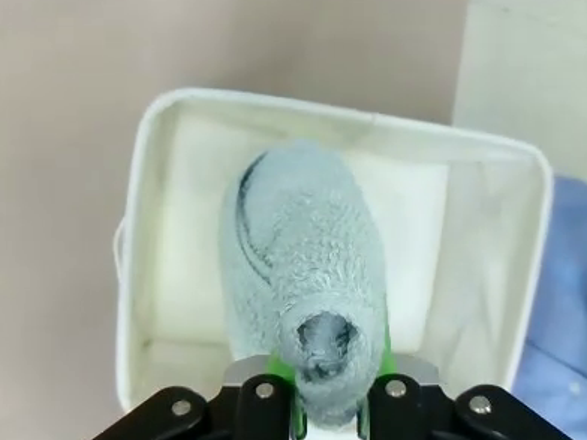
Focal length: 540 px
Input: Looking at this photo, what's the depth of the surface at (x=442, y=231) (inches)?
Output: approx. 19.0 inches
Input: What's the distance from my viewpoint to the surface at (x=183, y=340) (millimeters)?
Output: approx. 460 millimeters
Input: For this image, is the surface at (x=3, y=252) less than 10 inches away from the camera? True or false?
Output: false
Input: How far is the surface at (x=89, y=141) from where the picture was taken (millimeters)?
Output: approx. 425 millimeters
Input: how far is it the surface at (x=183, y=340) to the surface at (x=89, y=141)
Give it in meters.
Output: approx. 0.187 meters
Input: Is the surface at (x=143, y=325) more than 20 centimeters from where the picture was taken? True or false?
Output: true
